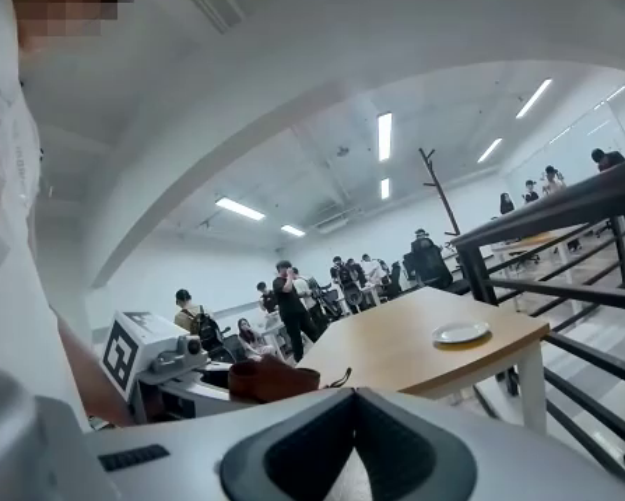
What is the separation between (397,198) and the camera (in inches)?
216.43

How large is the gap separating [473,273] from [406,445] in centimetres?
110.3

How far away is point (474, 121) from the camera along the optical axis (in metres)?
3.428

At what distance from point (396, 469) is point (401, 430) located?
0.74 inches

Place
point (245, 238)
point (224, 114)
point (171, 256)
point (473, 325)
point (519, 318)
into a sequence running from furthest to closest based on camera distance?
point (245, 238), point (171, 256), point (224, 114), point (473, 325), point (519, 318)

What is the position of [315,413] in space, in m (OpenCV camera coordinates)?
(-0.001, 0.064, 0.069)

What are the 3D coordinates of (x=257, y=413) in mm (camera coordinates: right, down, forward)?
(-24, 61, 67)

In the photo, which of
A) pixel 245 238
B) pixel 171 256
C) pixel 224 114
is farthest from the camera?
pixel 245 238

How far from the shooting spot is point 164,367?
0.572 feet

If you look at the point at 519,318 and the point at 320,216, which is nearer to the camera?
the point at 519,318

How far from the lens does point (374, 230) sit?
5.431 meters

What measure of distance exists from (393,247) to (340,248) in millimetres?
1400

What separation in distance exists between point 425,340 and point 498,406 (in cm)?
82.3

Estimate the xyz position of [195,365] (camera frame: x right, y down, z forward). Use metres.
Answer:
(-0.138, 0.123, 0.207)

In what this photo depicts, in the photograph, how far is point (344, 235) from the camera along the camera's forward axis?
5673 millimetres

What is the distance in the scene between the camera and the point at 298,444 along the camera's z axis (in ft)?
0.181

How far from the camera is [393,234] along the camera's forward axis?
5.220 m

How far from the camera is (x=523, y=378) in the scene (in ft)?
0.880

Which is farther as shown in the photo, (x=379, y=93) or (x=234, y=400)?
(x=379, y=93)

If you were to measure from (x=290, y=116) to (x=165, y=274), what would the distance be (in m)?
3.509

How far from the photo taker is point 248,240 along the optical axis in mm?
5689

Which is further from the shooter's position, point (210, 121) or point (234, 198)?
point (234, 198)

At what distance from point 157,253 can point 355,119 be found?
4055mm
